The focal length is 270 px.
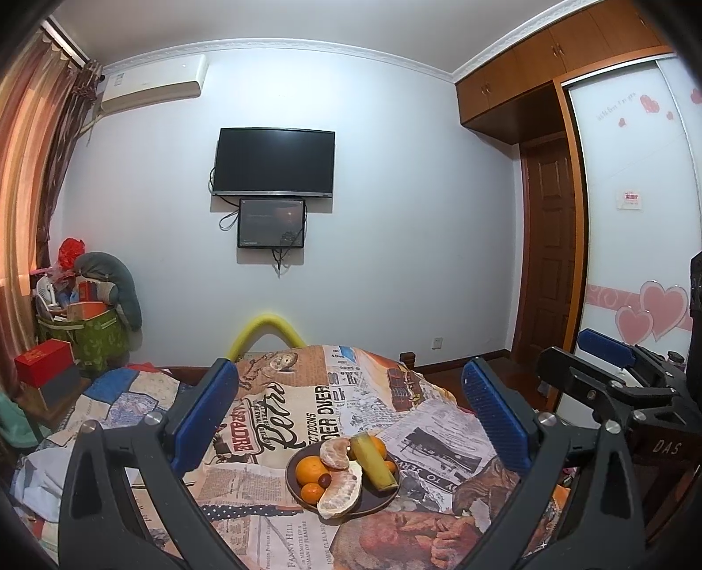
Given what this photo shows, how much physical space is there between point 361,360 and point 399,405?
0.892ft

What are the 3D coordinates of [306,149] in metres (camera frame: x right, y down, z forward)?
(-0.267, -0.821, 1.483)

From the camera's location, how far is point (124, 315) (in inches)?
48.59

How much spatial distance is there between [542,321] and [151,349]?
2.961 meters

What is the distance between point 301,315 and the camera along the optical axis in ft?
5.569

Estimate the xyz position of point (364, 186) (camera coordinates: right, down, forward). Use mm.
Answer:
(89, -645, 1692)

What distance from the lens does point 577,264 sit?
102.3cm

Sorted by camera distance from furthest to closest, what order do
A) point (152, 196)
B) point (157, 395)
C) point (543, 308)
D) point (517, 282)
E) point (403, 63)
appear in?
point (517, 282) → point (543, 308) → point (403, 63) → point (152, 196) → point (157, 395)

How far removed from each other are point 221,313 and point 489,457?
157.5 cm

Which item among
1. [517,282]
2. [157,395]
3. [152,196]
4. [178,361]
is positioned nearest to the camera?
[157,395]

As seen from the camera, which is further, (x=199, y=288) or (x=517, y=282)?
(x=517, y=282)

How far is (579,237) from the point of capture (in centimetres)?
99.1

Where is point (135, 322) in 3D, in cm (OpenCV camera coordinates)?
(-134.9, 23.7, 129.6)

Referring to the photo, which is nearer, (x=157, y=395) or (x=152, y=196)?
(x=157, y=395)

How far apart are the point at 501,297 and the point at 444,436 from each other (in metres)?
2.030

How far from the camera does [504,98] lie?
1297 mm

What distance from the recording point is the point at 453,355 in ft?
6.917

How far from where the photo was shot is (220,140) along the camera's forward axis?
1325 mm

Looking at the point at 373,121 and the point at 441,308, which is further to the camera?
the point at 441,308

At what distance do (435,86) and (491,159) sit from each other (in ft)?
2.593

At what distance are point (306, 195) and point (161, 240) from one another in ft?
3.145

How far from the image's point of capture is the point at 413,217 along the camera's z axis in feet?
5.967

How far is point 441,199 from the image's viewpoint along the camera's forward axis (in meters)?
1.863
